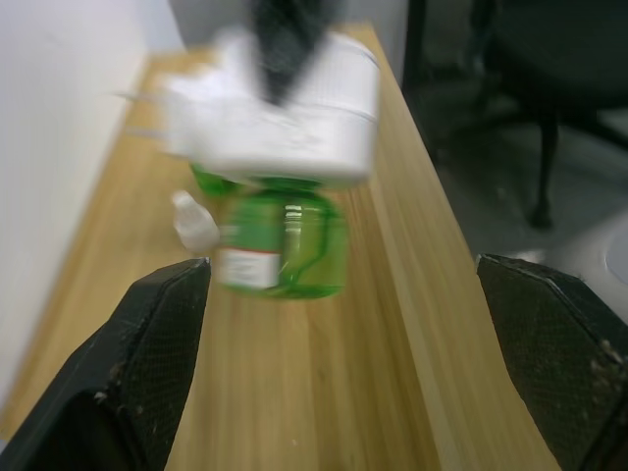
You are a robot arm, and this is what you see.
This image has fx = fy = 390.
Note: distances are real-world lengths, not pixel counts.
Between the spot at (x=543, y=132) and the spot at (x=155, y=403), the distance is 106.0 cm.
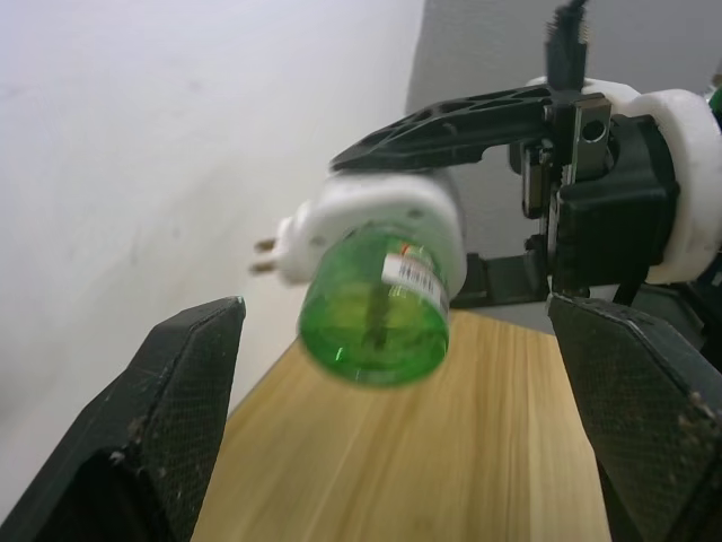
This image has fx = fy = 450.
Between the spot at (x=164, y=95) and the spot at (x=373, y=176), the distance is 13.0 cm.
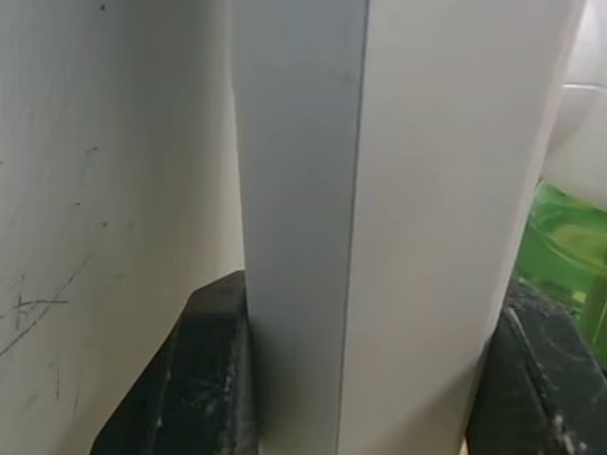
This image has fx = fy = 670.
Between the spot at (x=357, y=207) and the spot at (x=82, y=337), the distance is 5.9 cm.
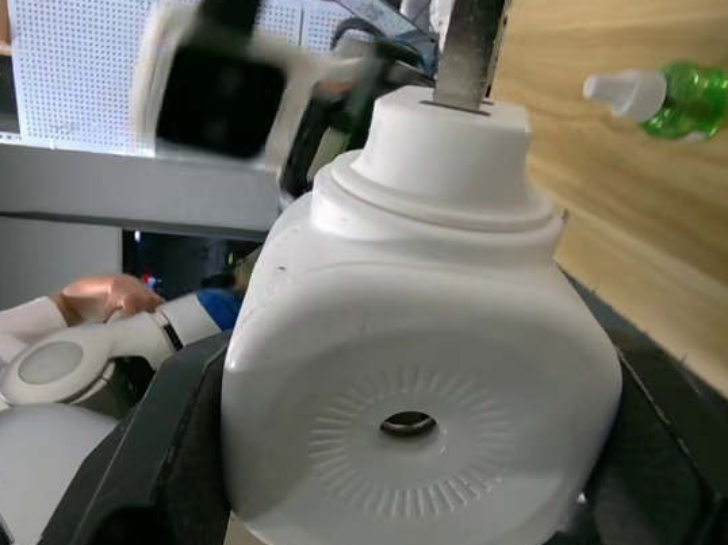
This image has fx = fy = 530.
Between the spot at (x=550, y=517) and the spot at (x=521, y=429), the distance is 1.8 cm.
